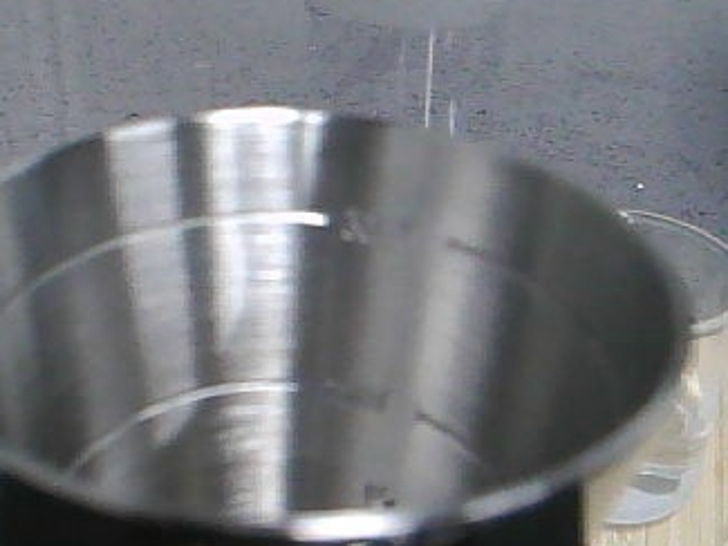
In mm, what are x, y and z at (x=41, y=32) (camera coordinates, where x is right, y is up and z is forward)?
(-172, 128, 568)

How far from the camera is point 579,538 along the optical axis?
74 millimetres

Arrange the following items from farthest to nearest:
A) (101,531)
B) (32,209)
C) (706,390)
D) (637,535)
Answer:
1. (706,390)
2. (637,535)
3. (32,209)
4. (101,531)

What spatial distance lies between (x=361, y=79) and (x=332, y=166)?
419 mm

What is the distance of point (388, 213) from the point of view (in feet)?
0.407

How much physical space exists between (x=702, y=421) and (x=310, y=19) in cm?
36.9

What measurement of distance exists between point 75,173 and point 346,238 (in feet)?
0.105

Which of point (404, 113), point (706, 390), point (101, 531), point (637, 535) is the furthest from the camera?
point (404, 113)

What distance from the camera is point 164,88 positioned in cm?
51.5

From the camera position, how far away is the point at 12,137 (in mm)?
468

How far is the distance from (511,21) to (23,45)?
0.869 ft

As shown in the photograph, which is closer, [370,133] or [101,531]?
[101,531]

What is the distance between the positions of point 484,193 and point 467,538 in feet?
0.191

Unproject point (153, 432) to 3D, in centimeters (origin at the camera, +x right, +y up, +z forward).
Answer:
(-2.4, -1.8, 12.6)

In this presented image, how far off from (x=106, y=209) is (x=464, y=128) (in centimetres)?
38.7

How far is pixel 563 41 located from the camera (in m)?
0.586

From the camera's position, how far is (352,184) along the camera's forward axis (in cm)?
12.4

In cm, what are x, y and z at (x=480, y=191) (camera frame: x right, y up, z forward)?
(1.2, 0.9, 11.8)

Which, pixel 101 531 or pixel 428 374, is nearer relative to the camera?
pixel 101 531

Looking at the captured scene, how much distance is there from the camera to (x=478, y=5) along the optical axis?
62.7cm

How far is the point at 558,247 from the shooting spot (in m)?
0.112

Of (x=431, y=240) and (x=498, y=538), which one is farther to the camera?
(x=431, y=240)

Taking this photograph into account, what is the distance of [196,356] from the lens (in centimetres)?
12.7
